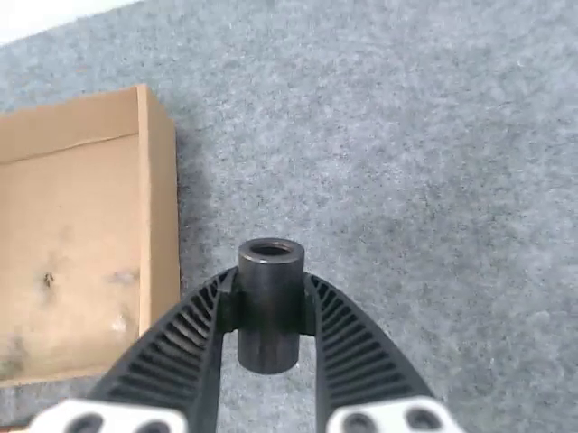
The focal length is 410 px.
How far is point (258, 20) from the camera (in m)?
0.308
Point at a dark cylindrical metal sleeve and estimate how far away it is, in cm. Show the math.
Location: (269, 277)
Edges: (270, 238), (270, 373)
Size in the image = 373 - 238 = 135 px
True size ≈ 3.8 cm
Depth = focal length · true size / size in the image = 410 · 3.8 / 135 = 11.5 cm
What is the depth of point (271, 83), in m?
0.282
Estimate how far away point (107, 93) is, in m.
0.259
